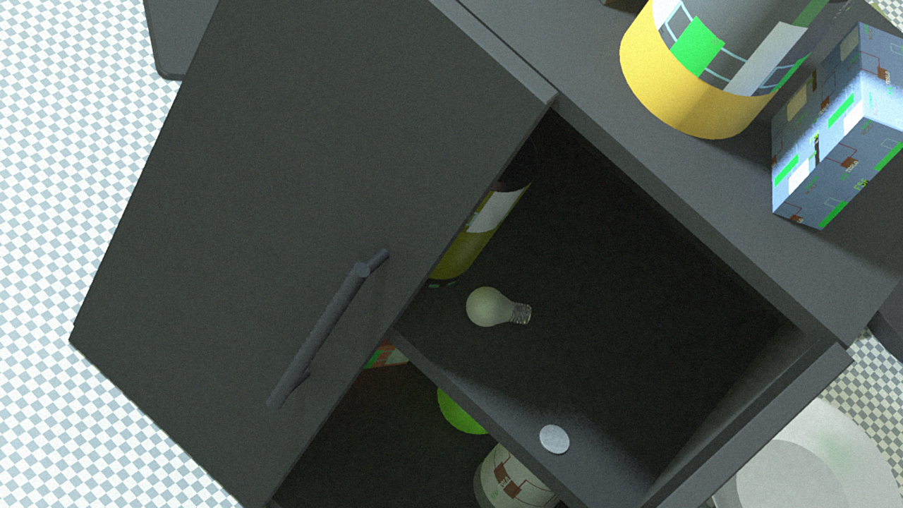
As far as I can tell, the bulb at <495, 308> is one hundred nineteen centimetres from the camera.
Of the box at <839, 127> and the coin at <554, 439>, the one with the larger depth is the coin.
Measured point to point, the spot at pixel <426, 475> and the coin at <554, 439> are twenty-eight centimetres apart.
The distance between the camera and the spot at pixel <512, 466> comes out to one hundred thirty-nine centimetres.
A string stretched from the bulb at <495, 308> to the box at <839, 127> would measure thirty-one centimetres.
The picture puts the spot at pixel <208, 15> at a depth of one hundred sixty-two centimetres.
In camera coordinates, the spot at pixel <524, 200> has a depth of one hundred twenty-nine centimetres.
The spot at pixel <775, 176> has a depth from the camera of one hundred two centimetres.
